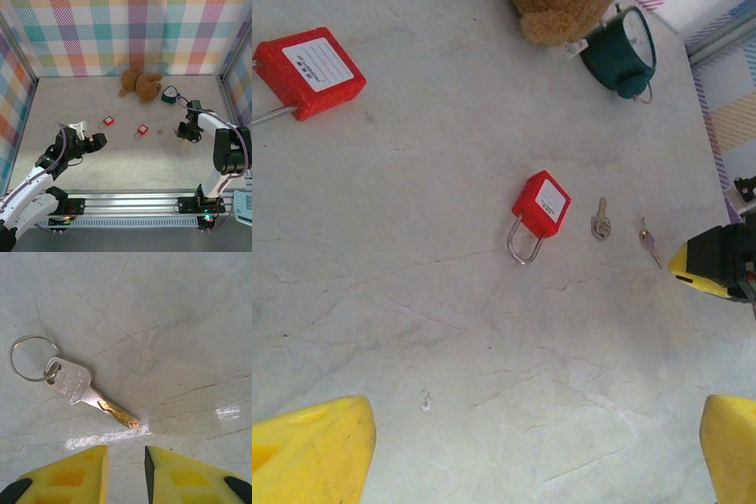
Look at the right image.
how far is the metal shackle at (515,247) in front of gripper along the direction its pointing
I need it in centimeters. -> 24.1cm.
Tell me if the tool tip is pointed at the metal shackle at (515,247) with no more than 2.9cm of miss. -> No.
